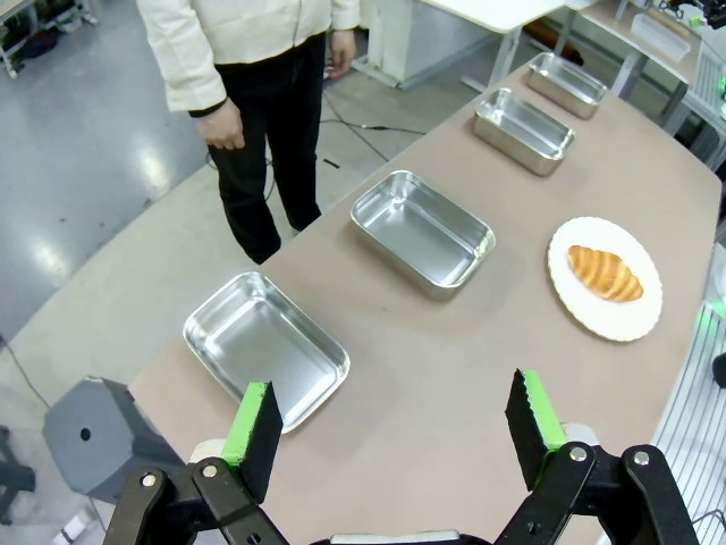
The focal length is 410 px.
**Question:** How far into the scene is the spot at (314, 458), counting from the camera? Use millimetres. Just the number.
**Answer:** 446

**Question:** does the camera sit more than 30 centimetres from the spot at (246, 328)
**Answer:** yes

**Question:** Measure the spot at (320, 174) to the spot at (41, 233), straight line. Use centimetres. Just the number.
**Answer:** 147.9

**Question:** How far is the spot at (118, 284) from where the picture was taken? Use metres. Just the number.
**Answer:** 1.537

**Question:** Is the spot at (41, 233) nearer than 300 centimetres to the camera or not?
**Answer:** yes

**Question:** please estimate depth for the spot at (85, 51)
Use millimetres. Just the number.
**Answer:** 2516

